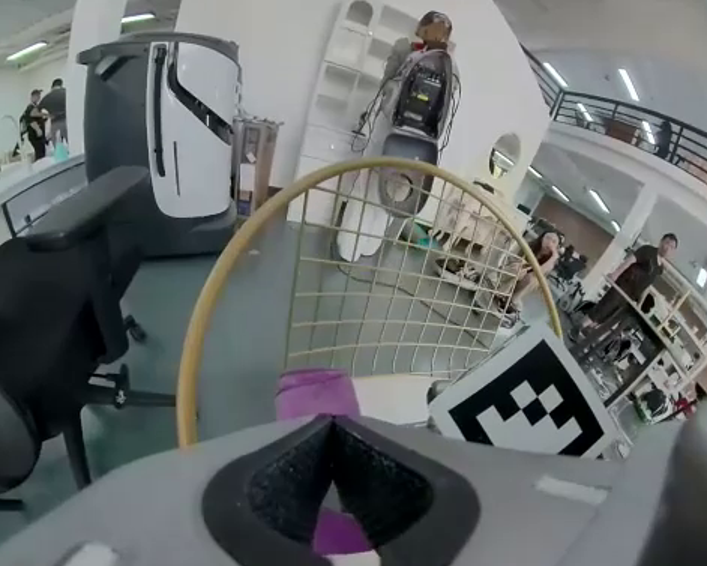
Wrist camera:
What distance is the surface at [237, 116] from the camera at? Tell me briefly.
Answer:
Its depth is about 45.8 inches.
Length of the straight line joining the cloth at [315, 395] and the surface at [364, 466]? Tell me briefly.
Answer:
Just about 3.8 inches.
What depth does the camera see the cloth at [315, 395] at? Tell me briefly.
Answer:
It's about 6.4 inches away.
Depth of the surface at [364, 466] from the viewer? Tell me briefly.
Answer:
Approximately 2.9 inches.
